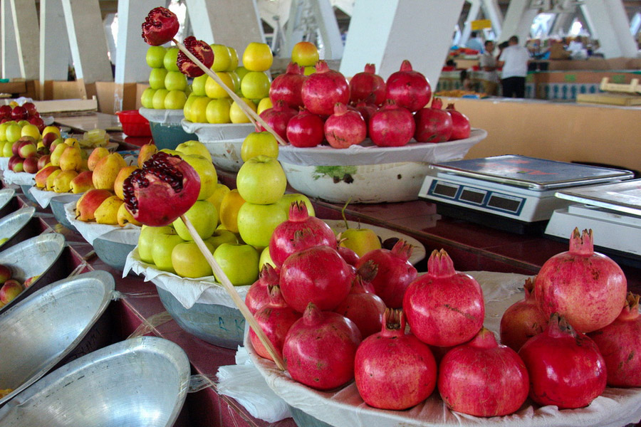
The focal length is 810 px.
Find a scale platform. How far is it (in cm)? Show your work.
Pixel: (508, 189)
Opposite edges: (419, 196), (632, 176)
Size in the image = √((632 - 419)² + (196 - 176)²) = 214 px
Real size ≈ 36.3 cm
Depth = focal length × real size / size in the image = 810 × 36.3 / 214 = 137.4 cm
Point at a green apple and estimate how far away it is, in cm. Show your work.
Pixel: (261, 180)
Opposite edges: (236, 179), (286, 181)
Size in the image = √((286 - 236)² + (181 - 179)²) = 50 px
Real size ≈ 7.2 cm
Depth = focal length × real size / size in the image = 810 × 7.2 / 50 = 116.6 cm
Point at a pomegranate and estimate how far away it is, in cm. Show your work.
Pixel: (581, 285)
Opposite edges: (559, 253), (608, 324)
Size in the image = √((608 - 559)² + (324 - 253)²) = 86 px
Real size ≈ 8.9 cm
Depth = focal length × real size / size in the image = 810 × 8.9 / 86 = 83.8 cm
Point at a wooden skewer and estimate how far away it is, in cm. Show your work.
Pixel: (234, 294)
Opposite edges: (181, 215), (284, 368)
Size in the image = √((284 - 181)² + (368 - 215)²) = 184 px
Real size ≈ 20.3 cm
Depth = focal length × real size / size in the image = 810 × 20.3 / 184 = 89.4 cm
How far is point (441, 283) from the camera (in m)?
0.841
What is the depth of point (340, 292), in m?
0.912
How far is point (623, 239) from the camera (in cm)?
113.1
